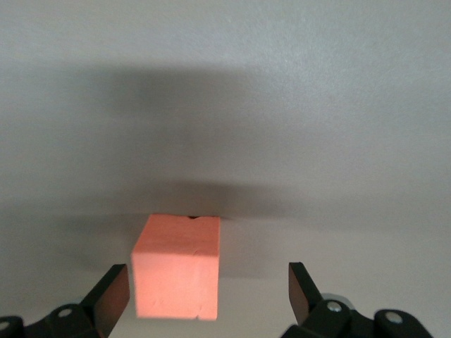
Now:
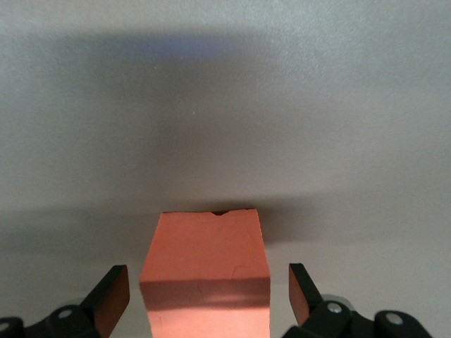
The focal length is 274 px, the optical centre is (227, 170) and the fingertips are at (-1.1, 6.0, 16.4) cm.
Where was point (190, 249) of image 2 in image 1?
[169, 236]
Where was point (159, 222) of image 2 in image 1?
[149, 219]
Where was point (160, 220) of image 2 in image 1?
[149, 218]
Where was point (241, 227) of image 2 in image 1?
[207, 226]
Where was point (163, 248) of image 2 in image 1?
[151, 234]
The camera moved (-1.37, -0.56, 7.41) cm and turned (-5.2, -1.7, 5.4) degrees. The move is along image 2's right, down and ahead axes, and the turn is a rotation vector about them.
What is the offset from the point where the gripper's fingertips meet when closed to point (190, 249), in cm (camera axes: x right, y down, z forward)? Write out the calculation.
Match in image 1: (169, 236)
Lens distortion: small
With the camera's turn undone = (169, 236) rotated by (5.2, 1.7, -5.4) degrees = (184, 215)
Shift in y = 215 − 249 = -34 px
Pixels from centre = 215 − 170 = 45 px
Depth = (focal length × move down − pixels from centre × move ahead) / shift = (274 × (-0.56) − 45 × 7.41) / (-34) = (-153.44 − 333.45) / (-34) = -486.89 / (-34) = 14.3 cm
Right of the camera = (x − centre x) × depth / focal length = (190 − 227) × 14.3 / 274 = -1.9 cm
Down from the camera = (y − centre y) × depth / focal length = (249 − 170) × 14.3 / 274 = 4.1 cm
Offset = (right, down, depth) − fingertips = (-1.9, 4.1, 14.3) − (-1.1, 6.0, 16.4) = (-0.8, -1.9, -2.1) cm
Would closing now pinch that exact spot? no
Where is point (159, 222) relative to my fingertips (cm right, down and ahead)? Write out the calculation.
Match in image 1: (149, 219)
Lens distortion: small
With the camera's turn undone = (149, 219) rotated by (5.2, 1.7, -5.4) degrees = (162, 200)
Shift in y = 200 − 222 = -22 px
Pixels from centre = 200 − 170 = 30 px
Depth = (focal length × move down − pixels from centre × move ahead) / shift = (274 × (-0.56) − 30 × 7.41) / (-22) = (-153.44 − 222.3) / (-22) = -375.74 / (-22) = 17.1 cm
Right of the camera = (x − centre x) × depth / focal length = (159 − 227) × 17.1 / 274 = -4.2 cm
Down from the camera = (y − centre y) × depth / focal length = (222 − 170) × 17.1 / 274 = 3.2 cm
Offset = (right, down, depth) − fingertips = (-4.2, 3.2, 17.1) − (-1.1, 6.0, 16.4) = (-3.1, -2.8, 0.7) cm
Would closing now pinch that exact spot? no
